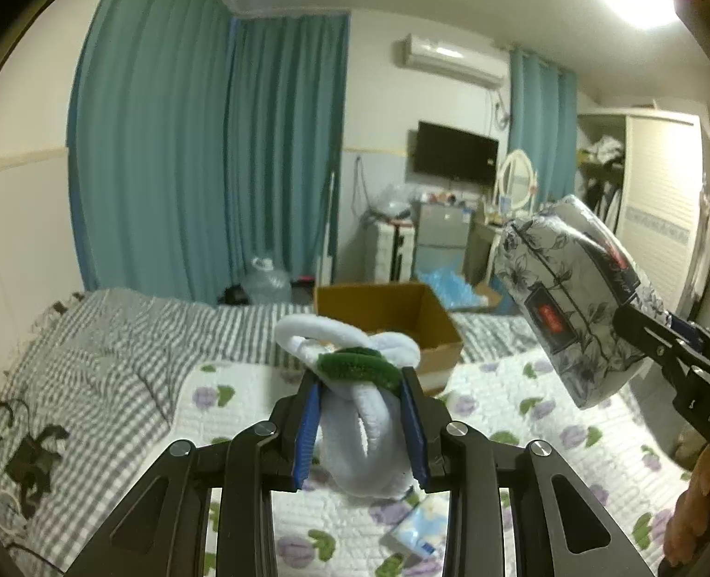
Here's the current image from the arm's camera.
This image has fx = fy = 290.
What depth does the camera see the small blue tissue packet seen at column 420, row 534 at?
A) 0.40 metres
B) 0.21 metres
B) 0.21 metres
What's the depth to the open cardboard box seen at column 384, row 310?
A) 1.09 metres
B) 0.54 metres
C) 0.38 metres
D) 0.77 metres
B) 0.54 metres
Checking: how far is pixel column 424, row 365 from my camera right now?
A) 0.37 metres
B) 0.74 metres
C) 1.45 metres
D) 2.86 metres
A) 0.37 metres
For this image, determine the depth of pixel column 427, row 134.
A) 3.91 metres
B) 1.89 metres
B) 1.89 metres
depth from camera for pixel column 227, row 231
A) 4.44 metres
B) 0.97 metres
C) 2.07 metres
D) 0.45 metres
C) 2.07 metres
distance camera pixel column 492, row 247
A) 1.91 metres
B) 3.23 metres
A) 1.91 metres
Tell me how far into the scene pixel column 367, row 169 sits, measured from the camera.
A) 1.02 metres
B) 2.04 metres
B) 2.04 metres
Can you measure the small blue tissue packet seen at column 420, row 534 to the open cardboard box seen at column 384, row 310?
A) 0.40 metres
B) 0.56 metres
A) 0.40 metres
